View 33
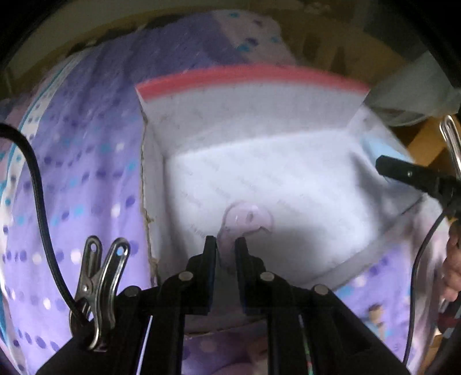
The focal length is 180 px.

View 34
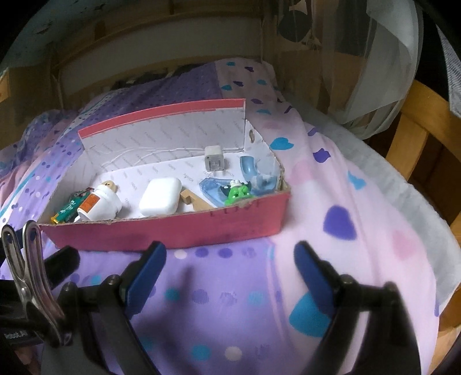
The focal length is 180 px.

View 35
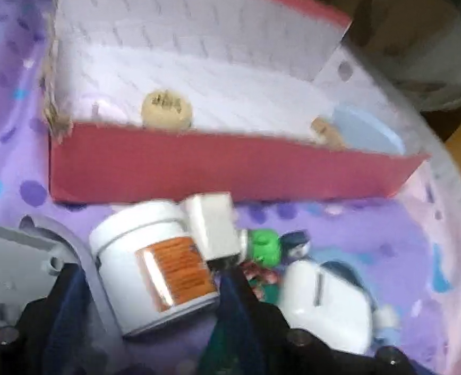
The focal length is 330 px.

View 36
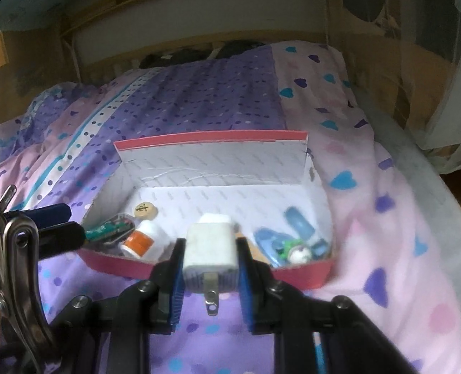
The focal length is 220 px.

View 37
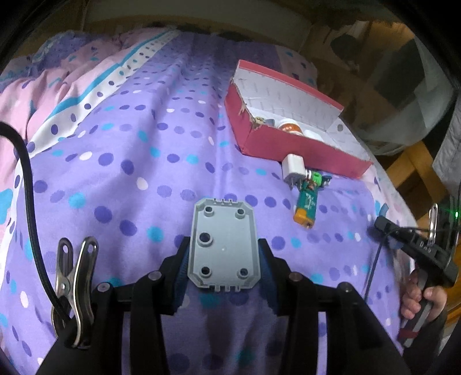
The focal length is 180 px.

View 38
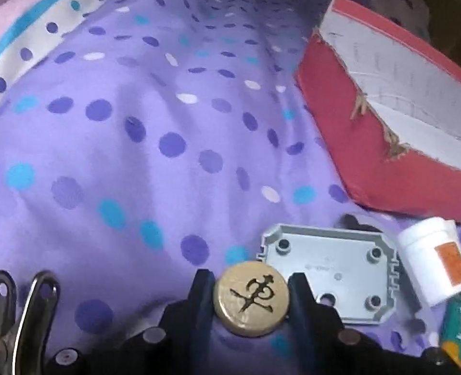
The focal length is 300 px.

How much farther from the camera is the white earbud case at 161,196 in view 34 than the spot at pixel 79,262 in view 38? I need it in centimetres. 9.3 cm
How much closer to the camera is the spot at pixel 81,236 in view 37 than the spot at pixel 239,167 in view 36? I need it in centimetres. 22.1 cm
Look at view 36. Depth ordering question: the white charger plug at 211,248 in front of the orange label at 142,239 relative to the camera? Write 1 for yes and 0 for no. 1
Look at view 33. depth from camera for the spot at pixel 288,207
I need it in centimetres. 15.3 cm
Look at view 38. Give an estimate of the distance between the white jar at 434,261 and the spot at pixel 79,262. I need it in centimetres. 15.5 cm
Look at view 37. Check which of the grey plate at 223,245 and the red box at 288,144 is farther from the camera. the red box
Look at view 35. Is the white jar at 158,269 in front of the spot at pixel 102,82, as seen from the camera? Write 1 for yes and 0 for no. 1
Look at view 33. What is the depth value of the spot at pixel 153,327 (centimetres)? 4.8 cm
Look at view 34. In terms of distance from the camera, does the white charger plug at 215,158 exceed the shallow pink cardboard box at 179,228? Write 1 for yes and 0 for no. 1
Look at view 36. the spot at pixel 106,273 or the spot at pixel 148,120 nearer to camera the spot at pixel 106,273
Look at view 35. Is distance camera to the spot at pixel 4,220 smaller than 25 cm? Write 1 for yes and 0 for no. 1
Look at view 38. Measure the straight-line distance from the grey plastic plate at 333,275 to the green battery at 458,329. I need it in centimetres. 9.2 cm
